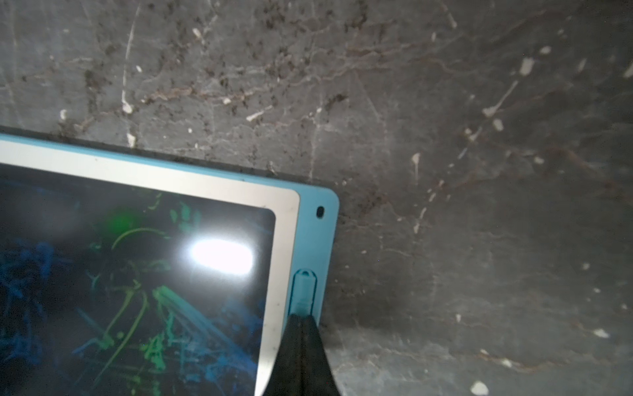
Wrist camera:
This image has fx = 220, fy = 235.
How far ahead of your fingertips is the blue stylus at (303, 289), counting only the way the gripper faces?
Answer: 0.2 inches
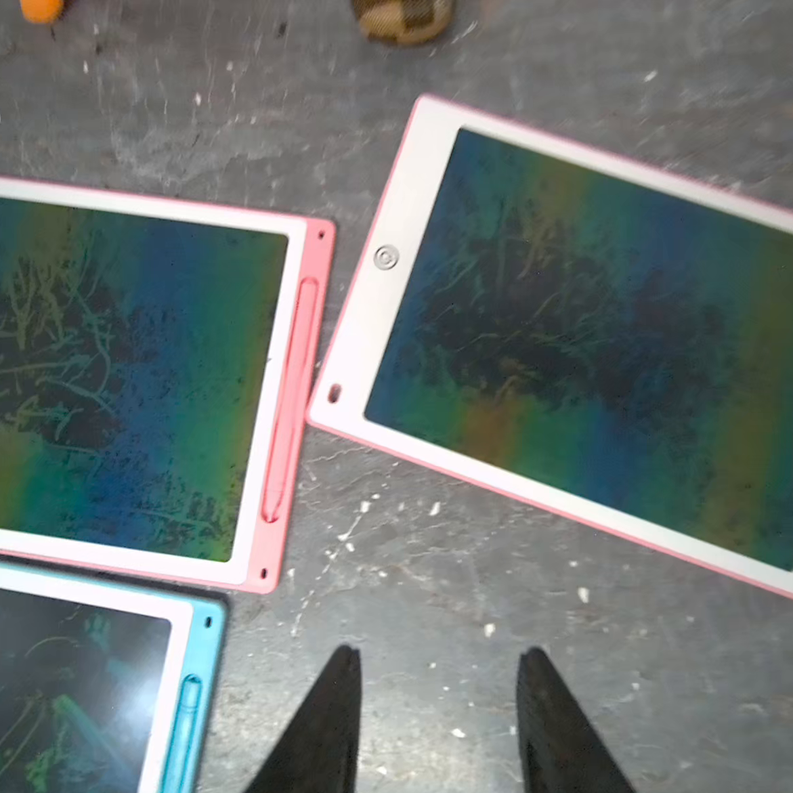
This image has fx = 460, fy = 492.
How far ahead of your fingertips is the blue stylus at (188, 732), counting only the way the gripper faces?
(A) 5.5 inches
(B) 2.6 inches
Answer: (B) 2.6 inches
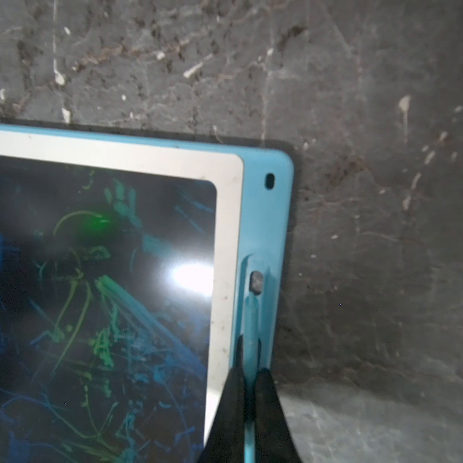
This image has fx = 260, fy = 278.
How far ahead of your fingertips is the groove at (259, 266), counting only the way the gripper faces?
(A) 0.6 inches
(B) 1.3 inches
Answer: (A) 0.6 inches
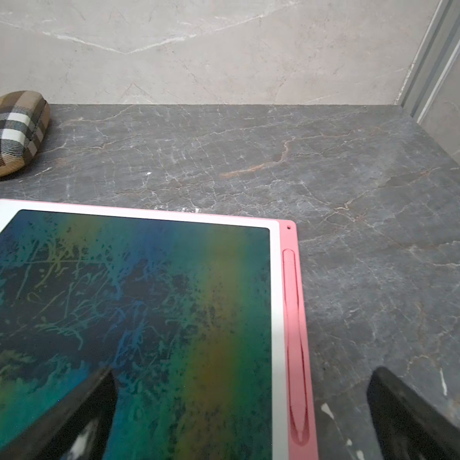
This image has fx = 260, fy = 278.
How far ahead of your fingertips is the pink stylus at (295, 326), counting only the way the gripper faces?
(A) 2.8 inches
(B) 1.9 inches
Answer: (A) 2.8 inches
